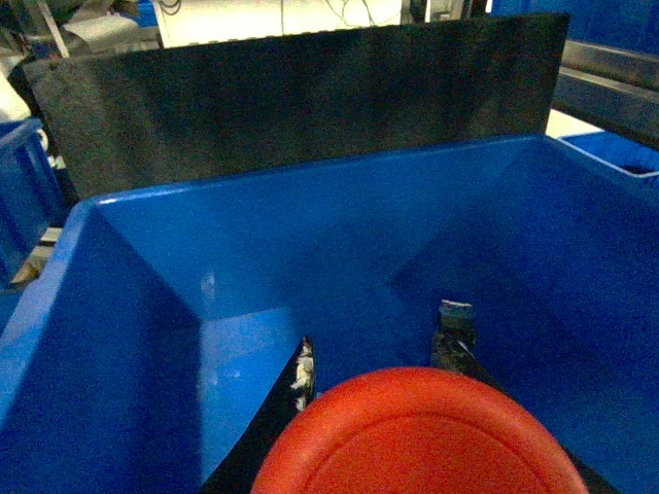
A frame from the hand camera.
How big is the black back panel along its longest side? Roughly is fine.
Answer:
Estimated 48 centimetres.
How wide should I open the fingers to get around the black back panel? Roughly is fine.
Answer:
Probably around 11 centimetres.
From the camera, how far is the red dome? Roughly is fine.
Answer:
I'd estimate 7 centimetres.
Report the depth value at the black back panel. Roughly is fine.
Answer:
Approximately 37 centimetres.
